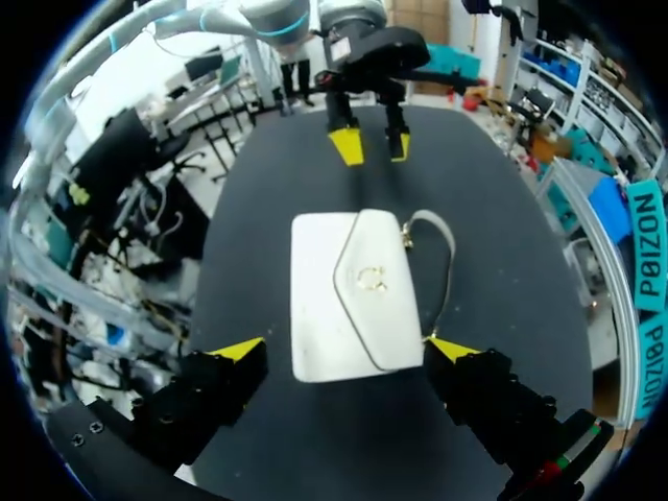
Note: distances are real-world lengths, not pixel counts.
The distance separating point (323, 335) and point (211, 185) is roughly 200.1 cm.
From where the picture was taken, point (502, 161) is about 41.4 cm away.
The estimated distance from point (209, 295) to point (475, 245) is 42.6 cm.
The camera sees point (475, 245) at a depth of 30.5 cm.
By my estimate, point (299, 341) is 20.6 cm from the camera.
